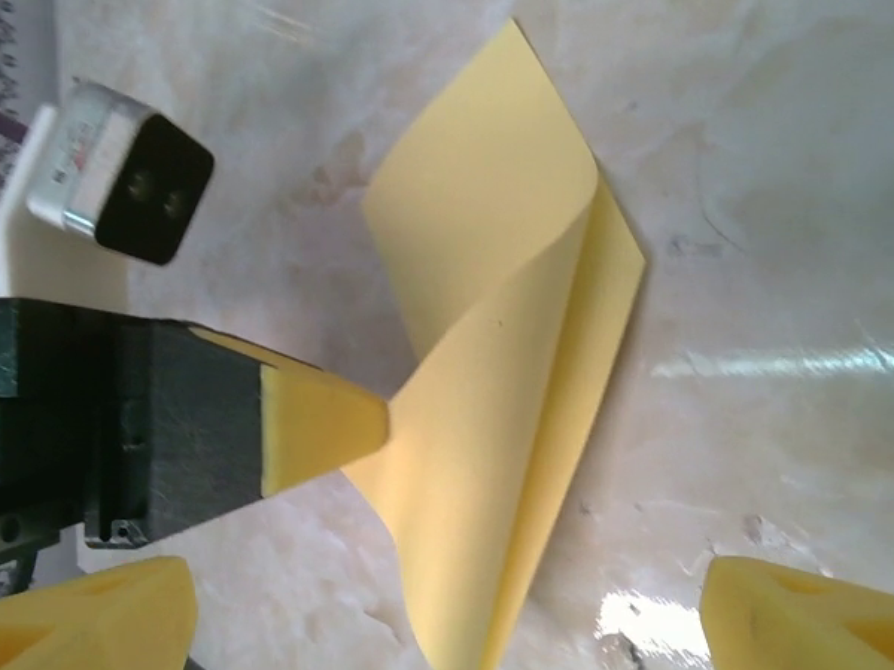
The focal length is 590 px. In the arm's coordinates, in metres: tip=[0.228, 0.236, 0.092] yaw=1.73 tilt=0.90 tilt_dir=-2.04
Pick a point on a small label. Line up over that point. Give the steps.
Small label: pixel (61, 148)
Where the gripper would land: (677, 505)
Offset right in the image ≈ -0.114 m
Offset up in the image ≈ 0.094 m
Image right, in the arm's axes = (cos(yaw), sin(yaw)) = (cos(1.73), sin(1.73)) = (-0.159, 0.987)
Image up, in the arm's axes = (-sin(yaw), cos(yaw)) = (-0.987, -0.159)
Move = offset right * image right + offset up * image up = -0.114 * (-0.159, 0.987) + 0.094 * (-0.987, -0.159) = (-0.075, -0.127) m
Goal = tip + move = (0.228, 0.236) + (-0.075, -0.127) = (0.153, 0.109) m
Length of the move = sqrt((-0.075)^2 + (-0.127)^2) = 0.147 m
Lined up already (within 0.02 m)? 0.147 >= 0.02, so no
